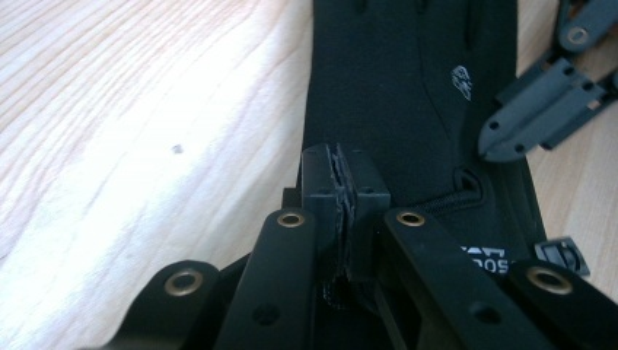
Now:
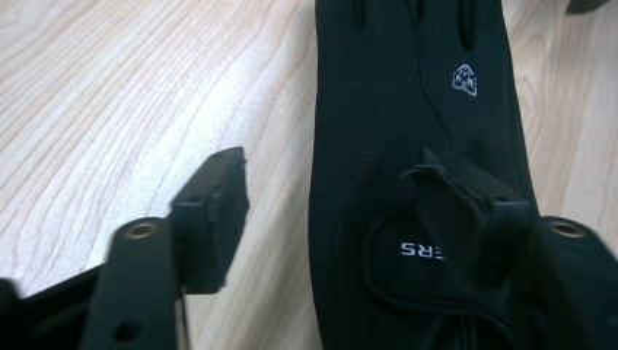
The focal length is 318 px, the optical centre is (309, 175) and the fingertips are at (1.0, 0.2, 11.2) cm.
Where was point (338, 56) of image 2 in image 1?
[334, 46]
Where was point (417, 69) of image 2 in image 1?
[419, 63]
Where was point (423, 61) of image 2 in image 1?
[425, 56]
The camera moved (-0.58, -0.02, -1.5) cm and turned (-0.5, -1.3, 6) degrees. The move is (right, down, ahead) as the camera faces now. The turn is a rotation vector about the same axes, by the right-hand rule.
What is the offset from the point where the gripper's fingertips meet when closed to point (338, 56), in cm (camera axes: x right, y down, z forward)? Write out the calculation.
Match in image 1: (334, 46)
Lens distortion: small
Without the rotation = (334, 46) rotated by (0.5, 1.3, -6) degrees = (328, 40)
Parallax in y = 40 - 56 = -16 px
Pixels from centre = 40 - 175 = -135 px
Depth = (focal length * move down - pixels from centre * move ahead) / parallax = (318 * (-0.02) - (-135) * (-1.5)) / (-16) = (-6.36 - 202.5) / (-16) = -208.86 / (-16) = 13.1 cm
Right of the camera = (x - centre x) * depth / focal length = (338 - 309) * 13.1 / 318 = 1.2 cm
Down from the camera = (y - centre y) * depth / focal length = (56 - 175) * 13.1 / 318 = -4.9 cm
Offset = (right, down, depth) - fingertips = (1.2, -4.9, 13.1) - (1.0, 0.2, 11.2) = (0.2, -5.1, 1.9) cm
Is that point where the fingertips would close? no
